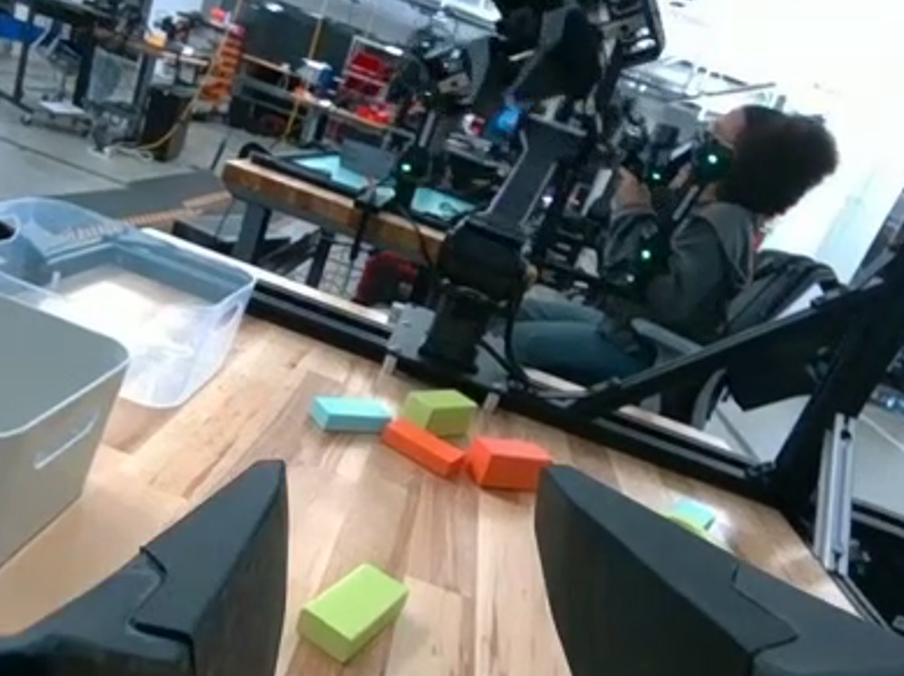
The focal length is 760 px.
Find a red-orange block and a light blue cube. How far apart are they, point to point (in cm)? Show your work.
Red-orange block: pixel (410, 437), depth ≈ 57.7 cm
Light blue cube: pixel (347, 414), depth ≈ 57.5 cm
Gap across the image ≈ 5.1 cm
Depth gap = 57.7 − 57.5 = 0.2 cm
Straight-line distance = √(gap across the image² + depth gap²) = √(5.1² + 0.2²) = 5.1 cm
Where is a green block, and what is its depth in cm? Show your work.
Position in the image: (347, 616)
Opposite edges: (331, 586), (375, 633)
Size in pixels = √((375 − 331)² + (633 − 586)²) = 64 px
Real size ≈ 3.1 cm
Depth = focal length × real size ÷ size in pixels = 760 × 3.1 ÷ 64 = 36.8 cm
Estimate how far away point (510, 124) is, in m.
0.679
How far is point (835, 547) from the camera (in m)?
0.654
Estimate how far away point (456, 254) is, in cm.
71.5
